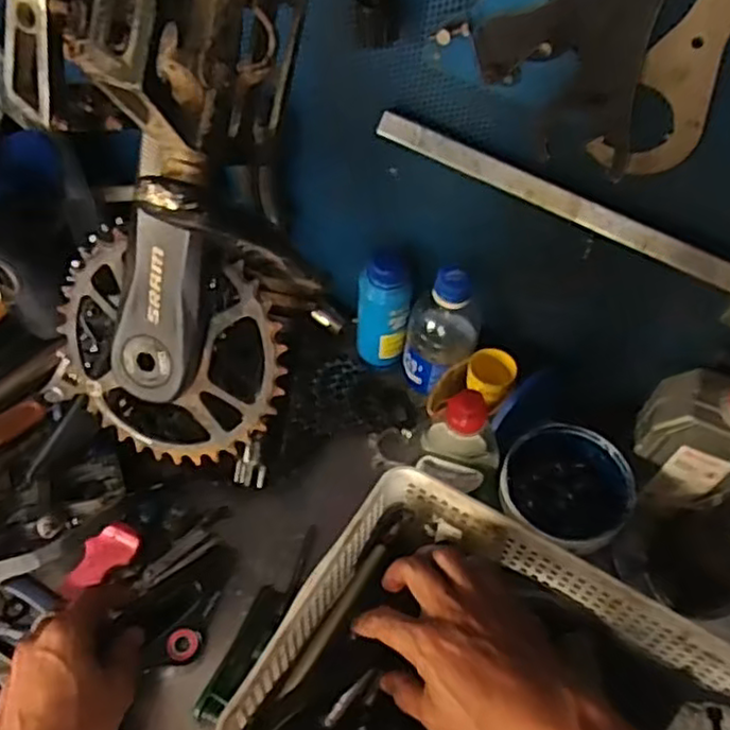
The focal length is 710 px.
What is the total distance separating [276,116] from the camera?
0.970ft

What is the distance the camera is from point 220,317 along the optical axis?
0.381 m

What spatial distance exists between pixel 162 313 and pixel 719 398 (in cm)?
40.9

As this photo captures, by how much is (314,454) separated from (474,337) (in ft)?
0.584

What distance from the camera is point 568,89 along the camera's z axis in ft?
1.424

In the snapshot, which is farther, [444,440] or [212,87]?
[444,440]

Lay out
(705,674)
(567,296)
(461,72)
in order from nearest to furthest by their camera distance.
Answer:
(461,72) < (705,674) < (567,296)

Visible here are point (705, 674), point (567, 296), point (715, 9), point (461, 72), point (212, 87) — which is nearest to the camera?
point (212, 87)

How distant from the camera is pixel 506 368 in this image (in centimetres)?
61.3

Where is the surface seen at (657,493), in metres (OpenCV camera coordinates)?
(0.250, 0.110, 0.608)

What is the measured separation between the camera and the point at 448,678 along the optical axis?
17.10 inches

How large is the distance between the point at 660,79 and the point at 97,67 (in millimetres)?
342

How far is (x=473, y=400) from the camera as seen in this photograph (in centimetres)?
51.7

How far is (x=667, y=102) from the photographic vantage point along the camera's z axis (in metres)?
0.430

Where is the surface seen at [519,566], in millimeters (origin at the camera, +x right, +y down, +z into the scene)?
(125, 163, 577)

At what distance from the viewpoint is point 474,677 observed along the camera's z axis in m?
0.430

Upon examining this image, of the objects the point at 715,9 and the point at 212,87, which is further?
the point at 715,9

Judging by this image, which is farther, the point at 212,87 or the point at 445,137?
the point at 445,137

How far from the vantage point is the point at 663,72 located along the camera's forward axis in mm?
419

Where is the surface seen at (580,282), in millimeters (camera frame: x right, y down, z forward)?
(183, -70, 604)

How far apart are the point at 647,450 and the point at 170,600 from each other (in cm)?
39.3

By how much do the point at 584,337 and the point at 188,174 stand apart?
45.3 cm

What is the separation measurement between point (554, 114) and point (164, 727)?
50.9 cm
